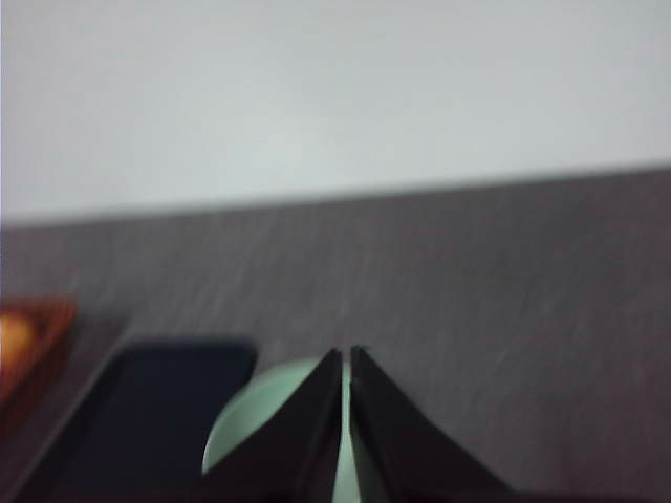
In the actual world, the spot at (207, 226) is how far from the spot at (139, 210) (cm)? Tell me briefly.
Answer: Close to 16.6 centimeters.
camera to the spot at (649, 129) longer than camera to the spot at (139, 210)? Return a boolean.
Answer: false
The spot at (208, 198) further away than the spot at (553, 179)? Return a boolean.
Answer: true
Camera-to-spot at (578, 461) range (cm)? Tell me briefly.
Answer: 35.2 centimeters or so.
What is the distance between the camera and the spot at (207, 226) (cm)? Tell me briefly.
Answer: 75.4 centimeters from the camera.
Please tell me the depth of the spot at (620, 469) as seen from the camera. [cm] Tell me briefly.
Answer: Close to 34.1 centimeters.
